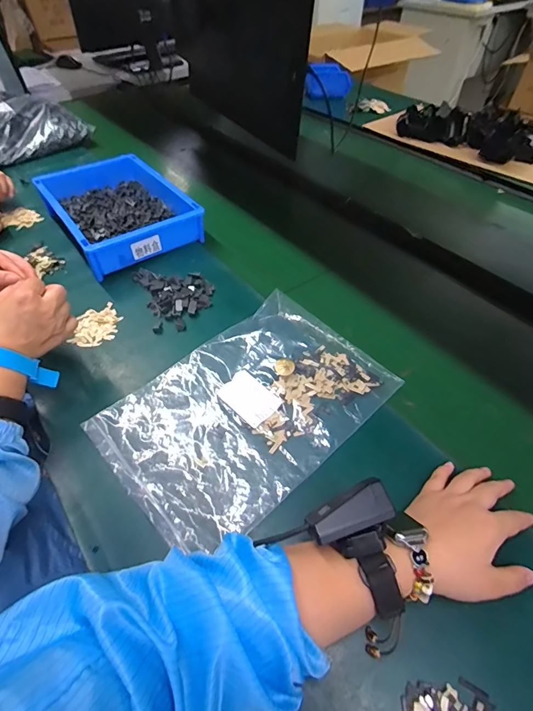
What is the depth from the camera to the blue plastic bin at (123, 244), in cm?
73.6
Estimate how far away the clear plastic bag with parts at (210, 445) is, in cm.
46.4
